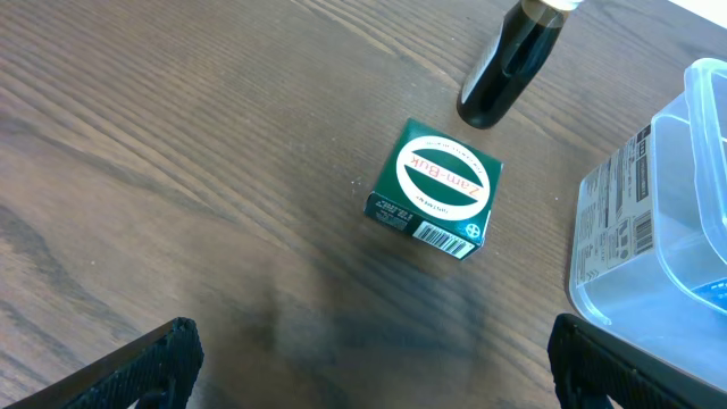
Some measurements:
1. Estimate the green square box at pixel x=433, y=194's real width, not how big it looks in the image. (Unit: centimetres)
6.3
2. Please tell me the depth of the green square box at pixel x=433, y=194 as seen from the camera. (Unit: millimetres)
200
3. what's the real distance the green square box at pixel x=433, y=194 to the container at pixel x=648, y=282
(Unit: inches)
4.1
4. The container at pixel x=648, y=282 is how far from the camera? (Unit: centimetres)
16.2
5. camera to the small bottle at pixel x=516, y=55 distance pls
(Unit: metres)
0.216
